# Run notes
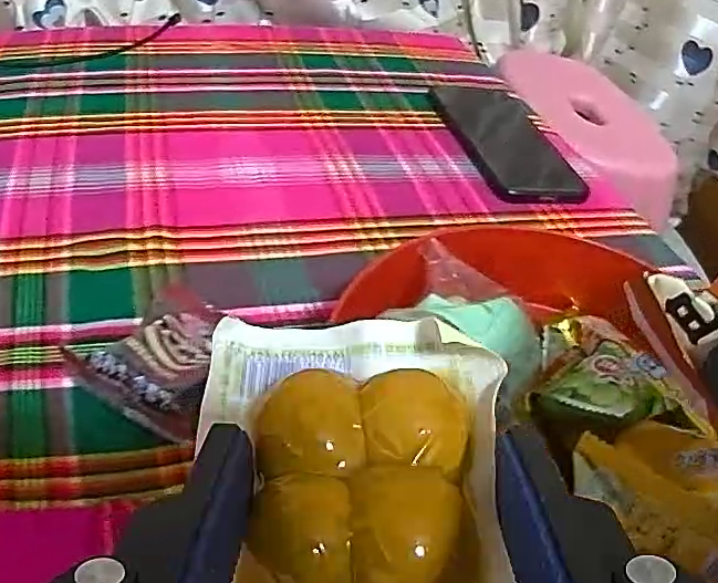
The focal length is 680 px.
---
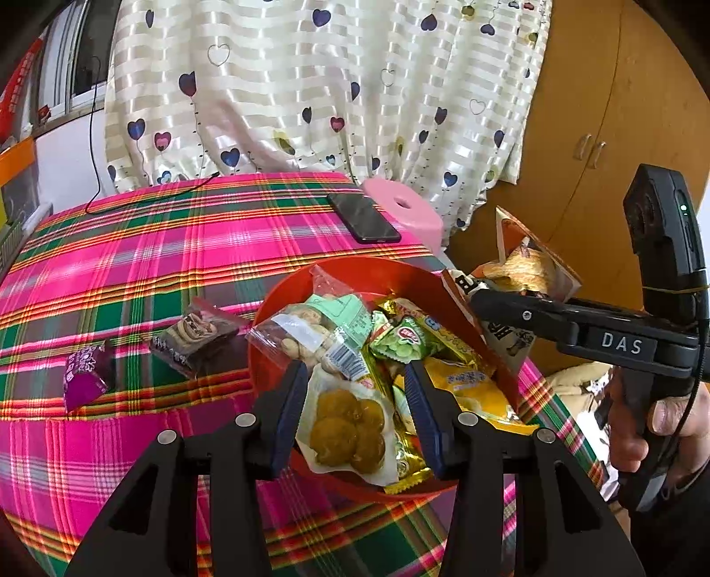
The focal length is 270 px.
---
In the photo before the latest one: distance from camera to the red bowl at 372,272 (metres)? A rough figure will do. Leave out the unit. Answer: 0.28
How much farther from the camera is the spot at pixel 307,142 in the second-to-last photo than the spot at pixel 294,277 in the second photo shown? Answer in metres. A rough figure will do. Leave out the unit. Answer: 0.24
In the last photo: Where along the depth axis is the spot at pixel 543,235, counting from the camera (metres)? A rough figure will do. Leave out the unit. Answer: 0.75
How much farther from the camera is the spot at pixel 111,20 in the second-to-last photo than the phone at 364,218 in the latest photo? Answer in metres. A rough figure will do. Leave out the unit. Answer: 0.22
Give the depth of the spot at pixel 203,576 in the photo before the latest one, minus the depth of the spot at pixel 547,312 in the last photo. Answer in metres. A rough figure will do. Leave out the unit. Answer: -0.03
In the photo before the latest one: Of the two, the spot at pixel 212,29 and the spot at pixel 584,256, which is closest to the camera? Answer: spot at pixel 584,256
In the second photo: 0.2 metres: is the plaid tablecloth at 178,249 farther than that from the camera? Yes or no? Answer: yes
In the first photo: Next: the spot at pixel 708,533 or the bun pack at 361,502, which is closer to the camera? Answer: bun pack at 361,502
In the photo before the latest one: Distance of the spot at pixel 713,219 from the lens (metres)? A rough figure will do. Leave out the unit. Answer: 1.08
